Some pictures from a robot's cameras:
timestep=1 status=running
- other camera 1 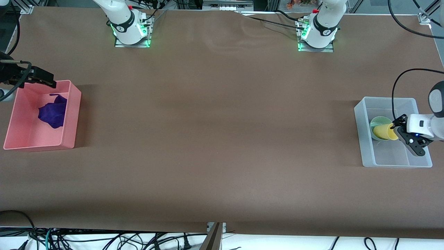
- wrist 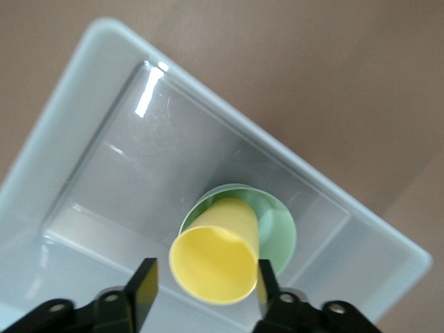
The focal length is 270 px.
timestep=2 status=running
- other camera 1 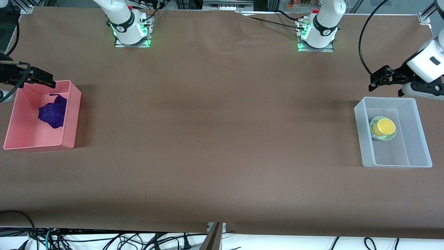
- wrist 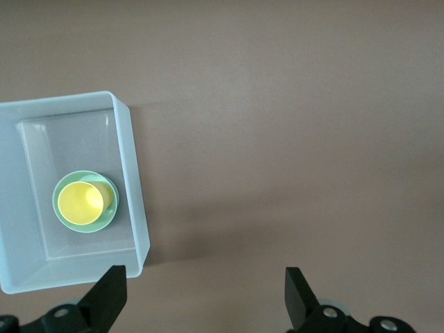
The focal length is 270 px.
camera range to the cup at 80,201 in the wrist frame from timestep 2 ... 49 centimetres
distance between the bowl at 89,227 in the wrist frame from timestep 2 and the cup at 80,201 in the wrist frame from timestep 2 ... 6 centimetres
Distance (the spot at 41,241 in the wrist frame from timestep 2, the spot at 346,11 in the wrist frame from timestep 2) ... 78 centimetres
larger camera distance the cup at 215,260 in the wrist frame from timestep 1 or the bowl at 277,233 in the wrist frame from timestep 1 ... the bowl
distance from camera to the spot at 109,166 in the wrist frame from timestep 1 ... 28 centimetres
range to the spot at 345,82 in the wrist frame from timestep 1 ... 28 centimetres
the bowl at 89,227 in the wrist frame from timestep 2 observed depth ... 51 centimetres
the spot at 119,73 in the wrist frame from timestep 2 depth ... 53 centimetres
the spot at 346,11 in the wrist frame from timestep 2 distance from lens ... 53 centimetres
